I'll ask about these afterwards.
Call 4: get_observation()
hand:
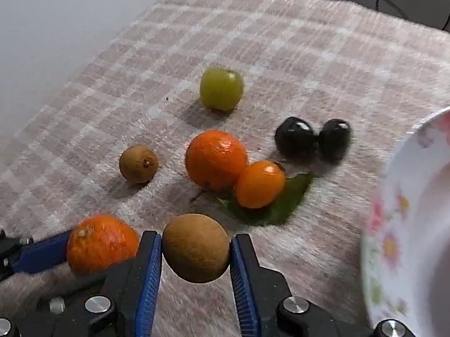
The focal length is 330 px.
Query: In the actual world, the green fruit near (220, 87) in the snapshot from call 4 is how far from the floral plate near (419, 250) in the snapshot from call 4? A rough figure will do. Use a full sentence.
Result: Taking depth into account, the green fruit near (220, 87) in the snapshot from call 4 and the floral plate near (419, 250) in the snapshot from call 4 are 165mm apart.
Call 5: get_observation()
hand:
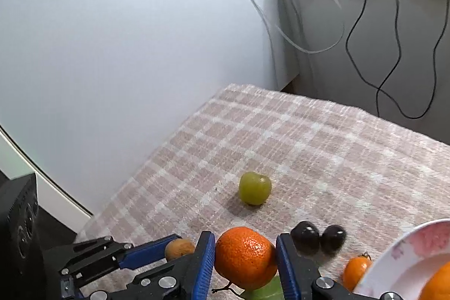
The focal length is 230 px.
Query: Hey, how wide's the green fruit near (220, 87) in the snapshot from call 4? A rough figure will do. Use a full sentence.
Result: The width across the green fruit near (220, 87) in the snapshot from call 4 works out to 32mm.
